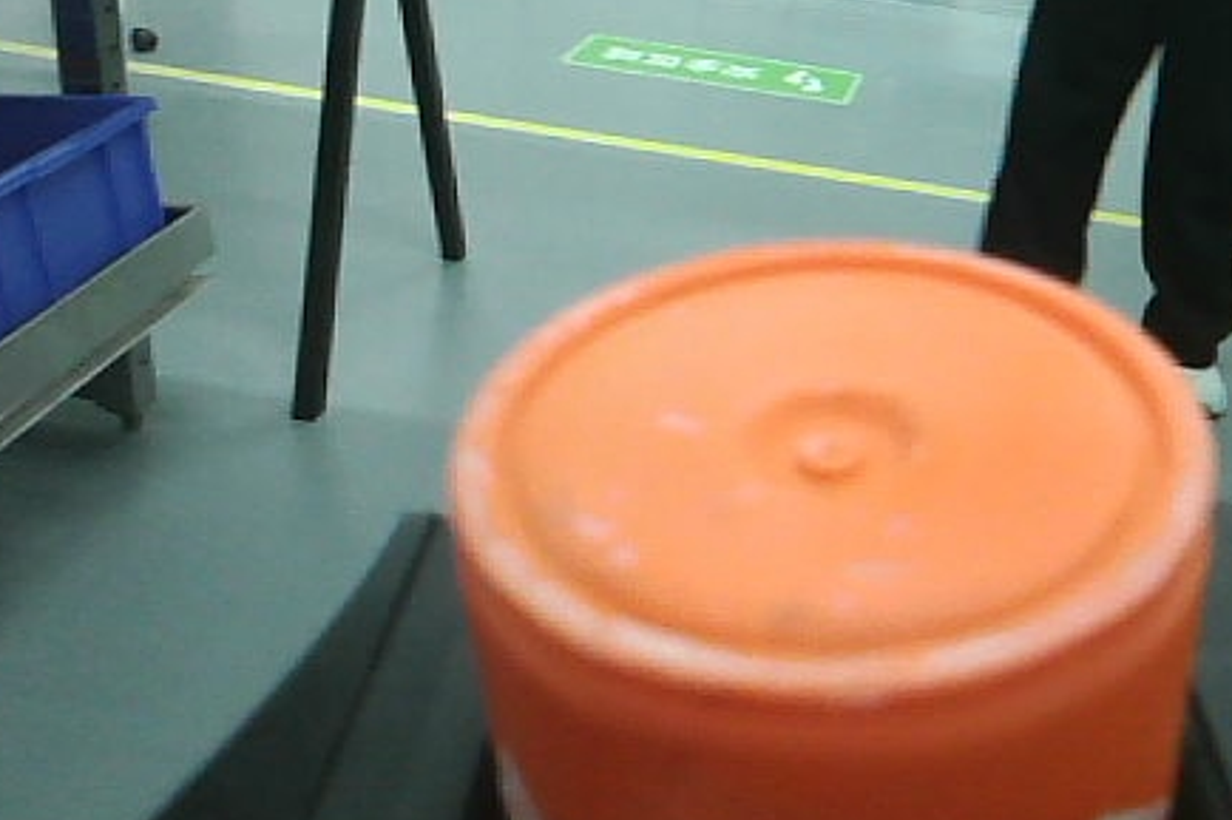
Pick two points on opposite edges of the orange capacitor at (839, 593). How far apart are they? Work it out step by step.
Real size ≈ 4.0 cm
Edge pixels: (464, 593), (1205, 593)
Size in pixels = 1205 - 464 = 741 px
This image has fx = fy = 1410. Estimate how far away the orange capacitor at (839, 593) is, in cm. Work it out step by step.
Distance = focal length · real size / size in pixels = 1410 · 4.0 / 741 = 7.6 cm
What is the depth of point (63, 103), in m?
1.593
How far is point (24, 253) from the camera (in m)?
1.475
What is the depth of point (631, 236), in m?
2.558
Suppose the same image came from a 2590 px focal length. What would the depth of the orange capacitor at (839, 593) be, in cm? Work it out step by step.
Distance = focal length · real size / size in pixels = 2590 · 4.0 / 741 = 14.0 cm
